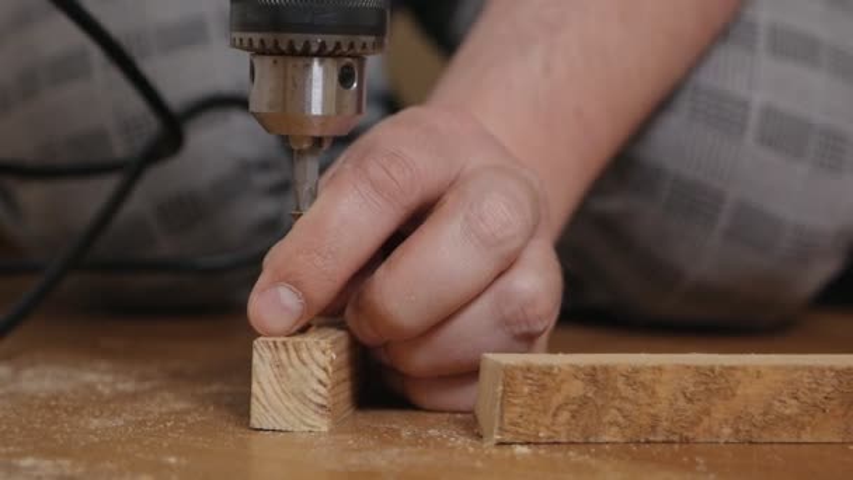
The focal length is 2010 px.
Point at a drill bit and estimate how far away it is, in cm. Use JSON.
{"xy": [306, 170], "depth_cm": 62.2}
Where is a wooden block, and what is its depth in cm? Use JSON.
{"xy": [305, 381], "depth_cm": 61.1}
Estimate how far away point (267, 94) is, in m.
0.60
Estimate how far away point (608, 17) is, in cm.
74.8
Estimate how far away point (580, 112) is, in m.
0.74
